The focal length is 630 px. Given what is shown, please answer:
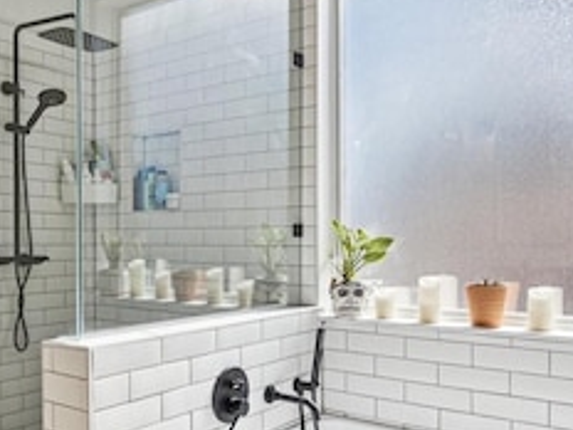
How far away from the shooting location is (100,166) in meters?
1.82

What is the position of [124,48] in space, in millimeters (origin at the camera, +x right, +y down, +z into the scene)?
(-509, -509, 1963)

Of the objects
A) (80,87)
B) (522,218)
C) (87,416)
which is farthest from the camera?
(522,218)

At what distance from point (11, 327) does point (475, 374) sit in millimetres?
1510

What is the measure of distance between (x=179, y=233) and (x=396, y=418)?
1009 millimetres

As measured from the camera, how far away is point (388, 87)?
2.51 meters

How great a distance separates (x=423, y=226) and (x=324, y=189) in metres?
0.41

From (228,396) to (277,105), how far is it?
118cm

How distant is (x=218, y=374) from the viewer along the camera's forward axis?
1882 millimetres

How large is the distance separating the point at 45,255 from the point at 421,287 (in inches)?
49.7

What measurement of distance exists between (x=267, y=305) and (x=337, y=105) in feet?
2.82

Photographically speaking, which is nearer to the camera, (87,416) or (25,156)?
(87,416)

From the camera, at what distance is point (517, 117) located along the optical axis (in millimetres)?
2228

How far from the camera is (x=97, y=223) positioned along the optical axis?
1.79m

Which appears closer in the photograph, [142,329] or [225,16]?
[142,329]

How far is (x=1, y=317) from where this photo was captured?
1985 mm

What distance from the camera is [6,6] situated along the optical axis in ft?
6.58

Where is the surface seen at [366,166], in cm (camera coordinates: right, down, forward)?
(31, -18, 254)

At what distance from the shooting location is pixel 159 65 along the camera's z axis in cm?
211

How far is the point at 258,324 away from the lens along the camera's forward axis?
2062mm

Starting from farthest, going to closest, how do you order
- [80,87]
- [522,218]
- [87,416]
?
1. [522,218]
2. [80,87]
3. [87,416]

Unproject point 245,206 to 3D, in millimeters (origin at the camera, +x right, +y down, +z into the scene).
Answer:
(-164, -24, 2388)

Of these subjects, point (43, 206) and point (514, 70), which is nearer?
point (43, 206)
